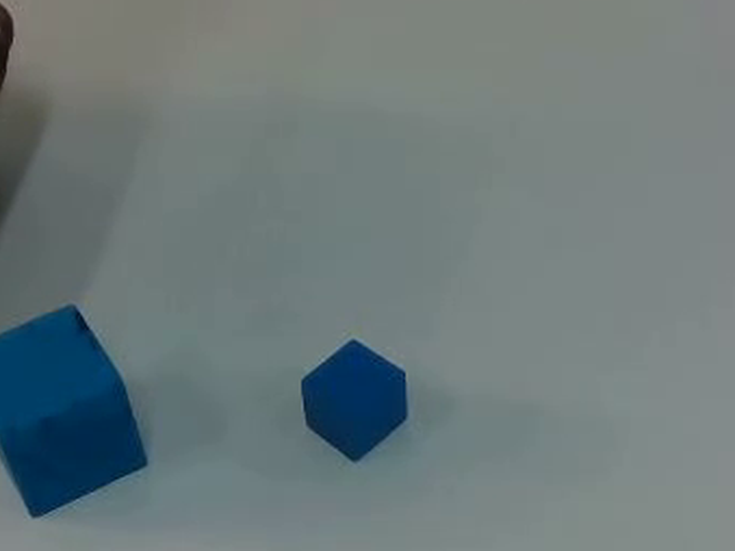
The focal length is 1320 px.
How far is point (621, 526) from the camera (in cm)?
47.9
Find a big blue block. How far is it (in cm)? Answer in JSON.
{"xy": [50, 408], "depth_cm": 47.0}
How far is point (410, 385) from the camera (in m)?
0.533
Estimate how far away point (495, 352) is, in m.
0.541
